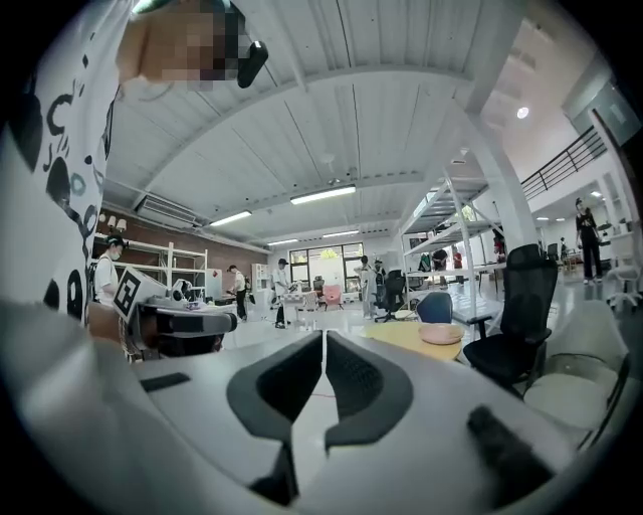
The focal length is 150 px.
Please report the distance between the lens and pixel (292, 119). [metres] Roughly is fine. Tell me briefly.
About 1.5 metres from the camera.
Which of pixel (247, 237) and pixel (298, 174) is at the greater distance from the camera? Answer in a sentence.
That's pixel (247, 237).
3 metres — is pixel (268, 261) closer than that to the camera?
nope
